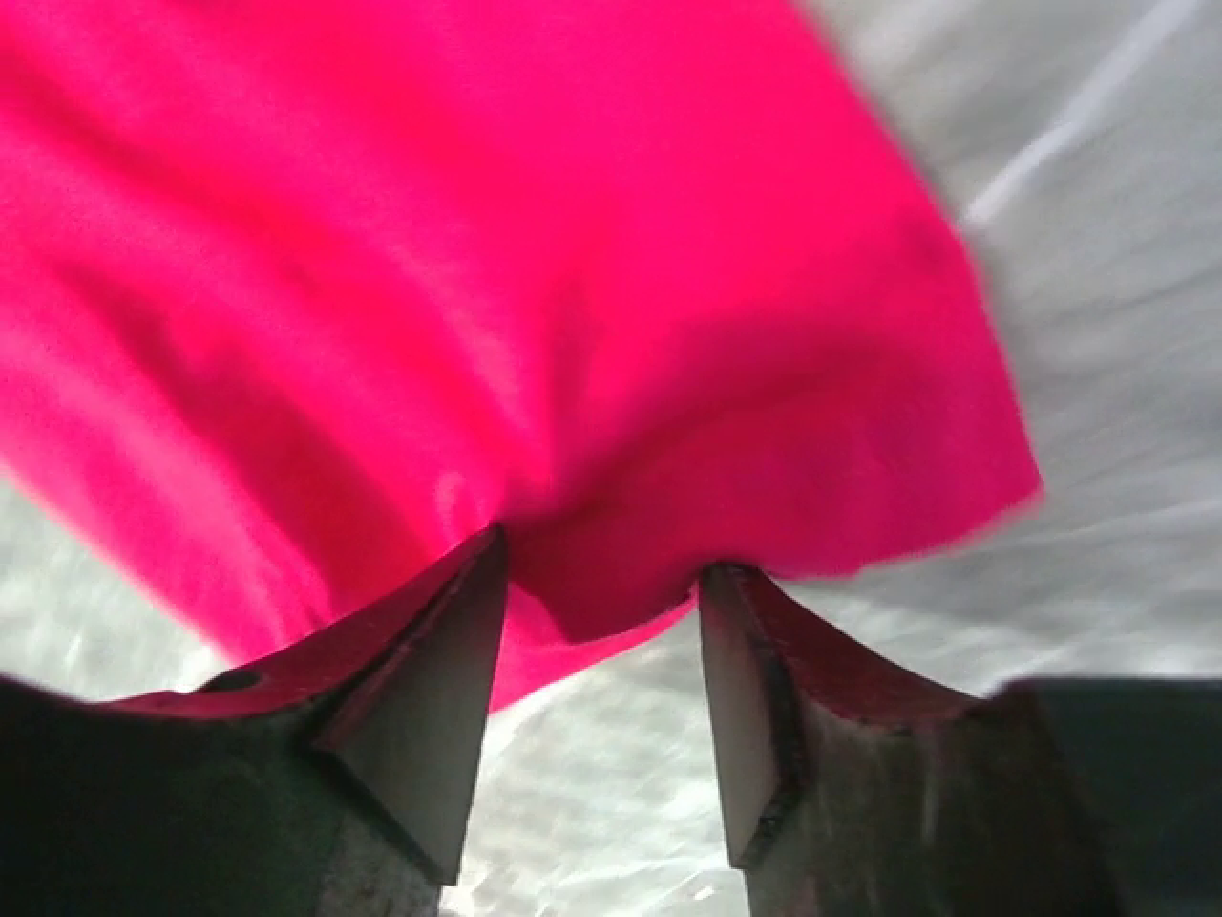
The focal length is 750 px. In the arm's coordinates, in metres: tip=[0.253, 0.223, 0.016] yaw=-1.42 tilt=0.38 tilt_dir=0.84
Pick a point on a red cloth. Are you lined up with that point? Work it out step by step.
Red cloth: pixel (371, 277)
Where the gripper would land: (601, 541)
Gap right in the picture ≈ -0.042 m
Gap up in the picture ≈ 0.051 m
Picture right, in the arm's axes = (cos(yaw), sin(yaw)) = (cos(-1.42), sin(-1.42)) = (0.150, -0.989)
Picture up, in the arm's axes = (-sin(yaw), cos(yaw)) = (0.989, 0.150)
Move = gap right × picture right + gap up × picture up = -0.042 × (0.150, -0.989) + 0.051 × (0.989, 0.150) = (0.044, 0.049) m
Target = tip + move = (0.253, 0.223) + (0.044, 0.049) = (0.297, 0.272) m
Distance to move = √(0.044² + 0.049²) = 0.066 m
Lined up (within 0.02 m)? 0.066 ≥ 0.02, so no
